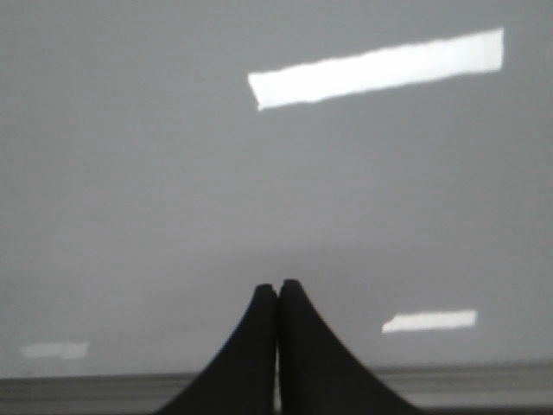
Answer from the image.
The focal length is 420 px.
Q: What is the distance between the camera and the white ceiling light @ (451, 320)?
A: Around 8.0 inches.
